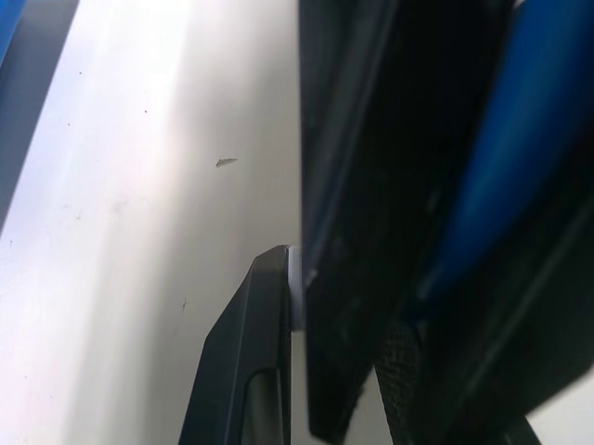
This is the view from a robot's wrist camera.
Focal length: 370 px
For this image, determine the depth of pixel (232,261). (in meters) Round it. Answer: roughly 0.12 m
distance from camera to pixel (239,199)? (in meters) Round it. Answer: roughly 0.12 m
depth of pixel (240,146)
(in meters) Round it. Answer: roughly 0.13 m
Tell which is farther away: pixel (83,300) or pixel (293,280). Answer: pixel (83,300)
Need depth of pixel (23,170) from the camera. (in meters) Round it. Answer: roughly 0.13 m
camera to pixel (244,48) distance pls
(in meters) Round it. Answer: roughly 0.14 m
